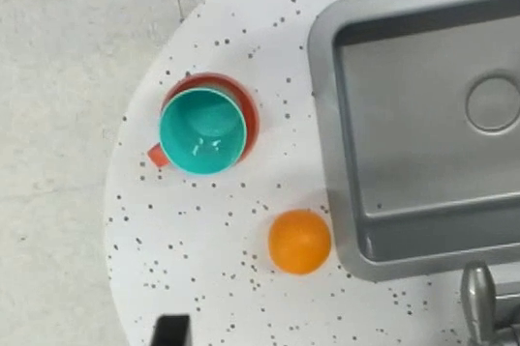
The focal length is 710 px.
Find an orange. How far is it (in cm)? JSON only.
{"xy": [299, 237], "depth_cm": 44.0}
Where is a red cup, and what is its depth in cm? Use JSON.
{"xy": [209, 80], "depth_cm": 40.4}
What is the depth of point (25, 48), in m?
0.974
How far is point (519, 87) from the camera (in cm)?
49.0
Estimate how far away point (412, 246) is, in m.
0.481
